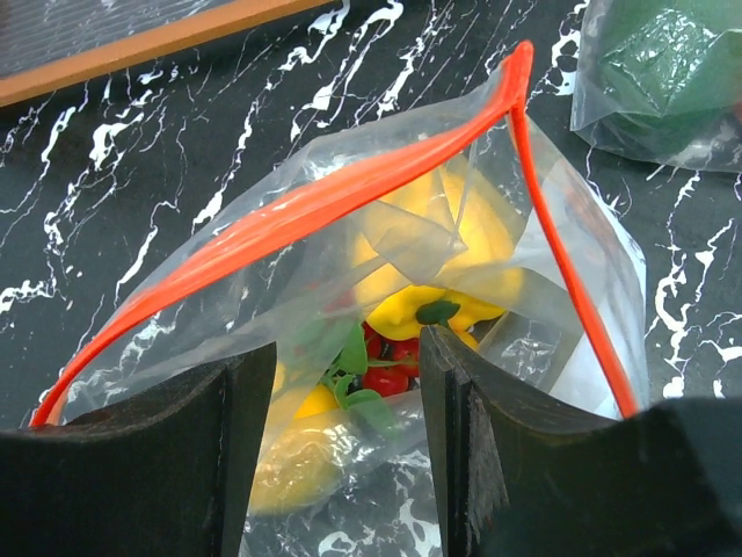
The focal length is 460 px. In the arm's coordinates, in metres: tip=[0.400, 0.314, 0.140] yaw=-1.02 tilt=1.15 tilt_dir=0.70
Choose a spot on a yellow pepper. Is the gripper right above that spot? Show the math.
Yellow pepper: at (385, 319)
Where the gripper would land: (405, 357)
Error right in the image ≈ -0.003 m
Error up in the image ≈ 0.016 m
Image right, in the arm's axes = (cos(yaw), sin(yaw)) = (cos(-1.02), sin(-1.02)) = (0.523, -0.852)
Image up, in the arm's axes = (-sin(yaw), cos(yaw)) = (0.852, 0.523)
Move = error right × image right + error up × image up = -0.003 × (0.523, -0.852) + 0.016 × (0.852, 0.523) = (0.012, 0.011) m
Goal = tip + move = (0.400, 0.314) + (0.012, 0.011) = (0.412, 0.325) m
Distance to move = √(0.012² + 0.011²) = 0.016 m
Lined up (within 0.02 m)? 0.016 < 0.02, so yes
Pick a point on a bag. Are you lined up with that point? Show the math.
Bag: at (657, 86)
Where the gripper would land: (405, 357)
Error right in the image ≈ 0.122 m
Error up in the image ≈ 0.111 m
Image right, in the arm's axes = (cos(yaw), sin(yaw)) = (cos(-1.02), sin(-1.02)) = (0.523, -0.852)
Image up, in the arm's axes = (-sin(yaw), cos(yaw)) = (0.852, 0.523)
Move = error right × image right + error up × image up = 0.122 × (0.523, -0.852) + 0.111 × (0.852, 0.523) = (0.158, -0.046) m
Goal = tip + move = (0.400, 0.314) + (0.158, -0.046) = (0.558, 0.268) m
Distance to move = √(0.158² + (-0.046)²) = 0.165 m
Lined up (within 0.02 m)? 0.165 ≥ 0.02, so no
